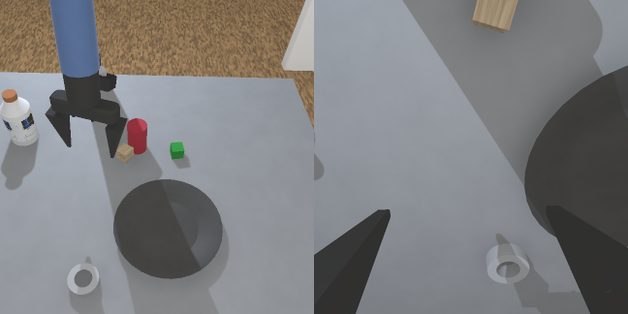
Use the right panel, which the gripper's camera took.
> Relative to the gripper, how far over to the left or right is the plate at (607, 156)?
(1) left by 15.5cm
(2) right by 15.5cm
(2) right by 15.5cm
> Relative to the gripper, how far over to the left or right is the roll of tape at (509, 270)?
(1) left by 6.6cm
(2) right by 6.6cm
(2) right by 6.6cm
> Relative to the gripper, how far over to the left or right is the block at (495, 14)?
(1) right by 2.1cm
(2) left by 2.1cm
(1) right by 2.1cm
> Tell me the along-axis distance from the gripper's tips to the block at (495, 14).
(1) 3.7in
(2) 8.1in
(1) 3.7in
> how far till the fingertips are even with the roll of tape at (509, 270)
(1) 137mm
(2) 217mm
(1) 137mm
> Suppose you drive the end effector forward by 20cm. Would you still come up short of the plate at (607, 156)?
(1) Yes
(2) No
(2) No
